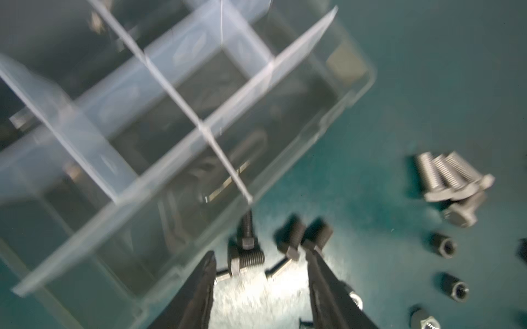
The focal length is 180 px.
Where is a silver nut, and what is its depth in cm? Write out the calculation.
Position in the image: (291, 252)
Endpoints: (279, 245), (299, 257)
Span in the image = √((299 − 279)² + (257 − 245)²) = 23 px
Actual span ≈ 2.2 cm
Depth = focal length × actual span ÷ span in the image = 180 × 2.2 ÷ 23 = 17.2 cm
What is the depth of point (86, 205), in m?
0.166
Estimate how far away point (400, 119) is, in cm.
21.9
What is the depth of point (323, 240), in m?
0.184
